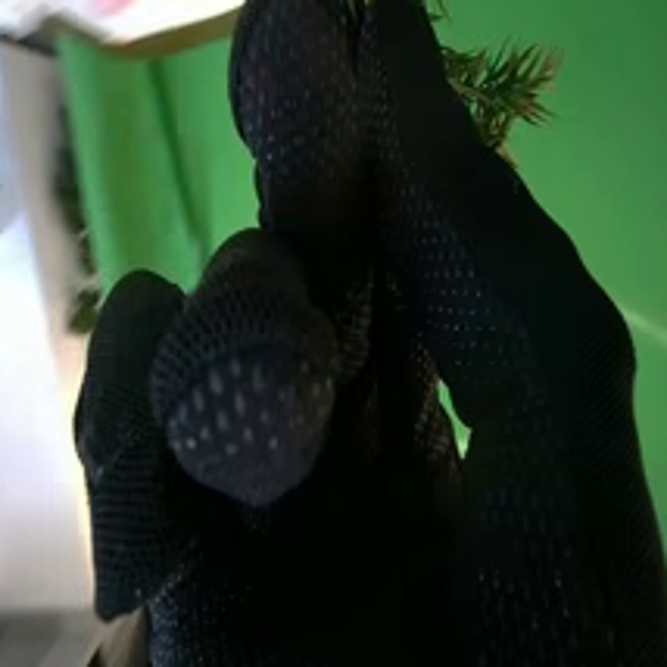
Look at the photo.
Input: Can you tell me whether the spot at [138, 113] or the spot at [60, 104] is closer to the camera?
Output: The spot at [138, 113].
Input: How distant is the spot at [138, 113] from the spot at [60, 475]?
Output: 221 centimeters.
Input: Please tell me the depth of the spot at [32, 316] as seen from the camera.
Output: 216 centimeters.
